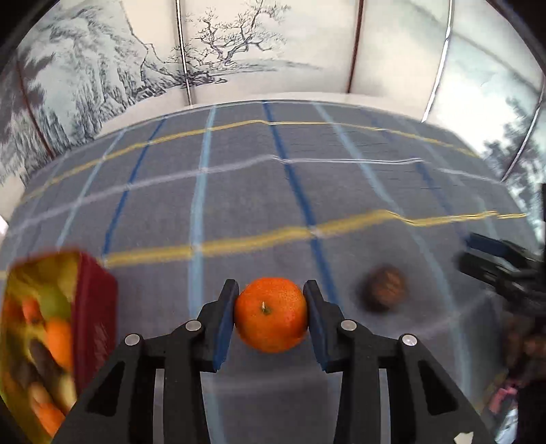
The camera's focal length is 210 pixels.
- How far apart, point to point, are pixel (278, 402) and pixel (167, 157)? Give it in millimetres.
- Around 305 millimeters.
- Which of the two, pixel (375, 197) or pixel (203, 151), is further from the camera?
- Pixel (203, 151).
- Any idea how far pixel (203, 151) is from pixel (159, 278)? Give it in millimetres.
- Around 182 millimeters.
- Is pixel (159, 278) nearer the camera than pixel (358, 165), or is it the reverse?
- Pixel (159, 278).
